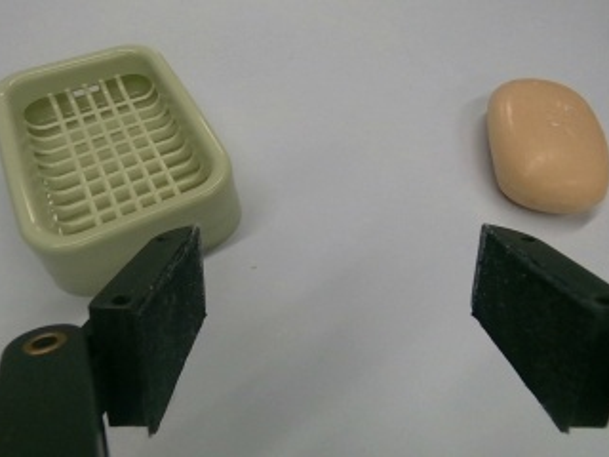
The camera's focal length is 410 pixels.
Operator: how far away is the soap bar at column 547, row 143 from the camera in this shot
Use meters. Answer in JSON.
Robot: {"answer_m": 0.200}
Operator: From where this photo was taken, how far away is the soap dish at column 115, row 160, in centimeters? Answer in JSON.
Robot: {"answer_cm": 19.5}
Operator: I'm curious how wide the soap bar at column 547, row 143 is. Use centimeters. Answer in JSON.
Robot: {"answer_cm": 5.6}
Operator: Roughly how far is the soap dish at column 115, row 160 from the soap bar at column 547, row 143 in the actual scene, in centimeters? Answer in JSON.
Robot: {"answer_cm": 20.8}
